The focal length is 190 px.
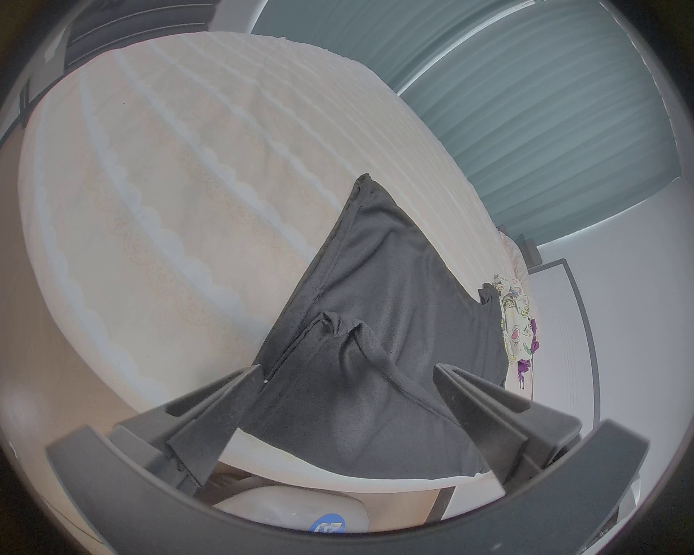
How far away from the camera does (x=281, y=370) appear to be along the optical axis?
0.12 m

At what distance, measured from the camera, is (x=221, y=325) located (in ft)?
0.36

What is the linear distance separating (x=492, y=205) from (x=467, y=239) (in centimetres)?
136.7

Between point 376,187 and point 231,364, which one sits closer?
point 231,364

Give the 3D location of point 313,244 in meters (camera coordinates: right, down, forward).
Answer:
(-0.030, -0.032, 0.174)

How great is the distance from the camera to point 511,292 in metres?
0.50

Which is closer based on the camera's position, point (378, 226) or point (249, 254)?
point (249, 254)

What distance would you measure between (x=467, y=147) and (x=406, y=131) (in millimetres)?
1046

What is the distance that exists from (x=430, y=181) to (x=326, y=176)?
38.4 cm

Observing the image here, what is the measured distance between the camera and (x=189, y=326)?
0.320ft

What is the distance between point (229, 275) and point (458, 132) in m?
1.70

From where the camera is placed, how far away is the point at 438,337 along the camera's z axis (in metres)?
0.24

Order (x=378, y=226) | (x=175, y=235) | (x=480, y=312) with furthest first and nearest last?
1. (x=480, y=312)
2. (x=378, y=226)
3. (x=175, y=235)

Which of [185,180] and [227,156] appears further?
[227,156]

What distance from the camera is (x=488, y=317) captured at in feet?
1.31

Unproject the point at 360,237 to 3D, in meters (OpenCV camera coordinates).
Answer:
(0.016, -0.045, 0.206)

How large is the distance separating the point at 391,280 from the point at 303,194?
0.14m

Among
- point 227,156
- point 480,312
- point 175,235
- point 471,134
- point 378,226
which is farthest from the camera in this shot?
point 471,134

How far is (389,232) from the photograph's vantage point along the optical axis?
0.24 metres

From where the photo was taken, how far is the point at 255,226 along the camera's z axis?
14.5cm

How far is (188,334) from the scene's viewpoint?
96 mm

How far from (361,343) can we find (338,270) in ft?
0.23

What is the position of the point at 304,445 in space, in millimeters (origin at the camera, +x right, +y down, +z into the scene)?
(-29, 121, 106)
